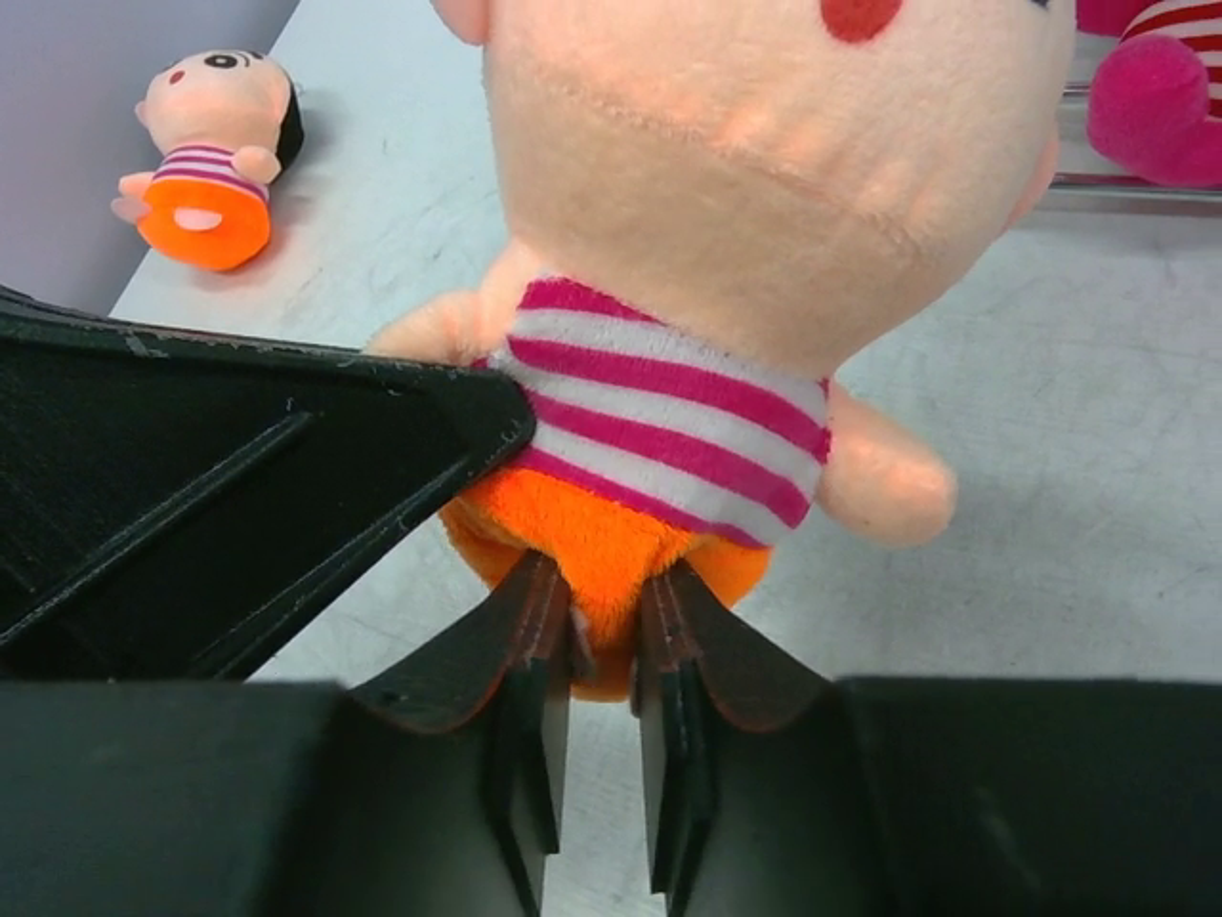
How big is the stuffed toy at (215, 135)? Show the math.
True size ≈ 16.1 cm
Edges: (173, 256), (245, 52)
Apparent size = sqrt((245 - 173)^2 + (256 - 52)^2) = 216 px
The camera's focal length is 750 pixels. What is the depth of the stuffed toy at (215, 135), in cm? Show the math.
Depth = focal length * true size / apparent size = 750 * 16.1 / 216 = 55.9 cm
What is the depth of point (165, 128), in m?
0.532
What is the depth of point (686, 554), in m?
0.127
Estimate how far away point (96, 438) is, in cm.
10.3
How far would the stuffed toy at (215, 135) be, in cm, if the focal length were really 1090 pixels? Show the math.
Depth = focal length * true size / apparent size = 1090 * 16.1 / 216 = 81.2 cm
